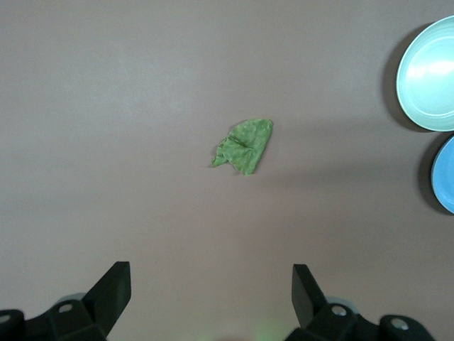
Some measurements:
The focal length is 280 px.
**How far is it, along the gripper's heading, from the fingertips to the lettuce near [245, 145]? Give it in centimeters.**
38.6 centimeters in the pointing direction.

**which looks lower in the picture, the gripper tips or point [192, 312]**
Point [192, 312] is lower in the picture.

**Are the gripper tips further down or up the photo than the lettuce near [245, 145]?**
The gripper tips are further down in the photo.

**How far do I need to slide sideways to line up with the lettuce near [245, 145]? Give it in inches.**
Best guess: 1.6 inches right.

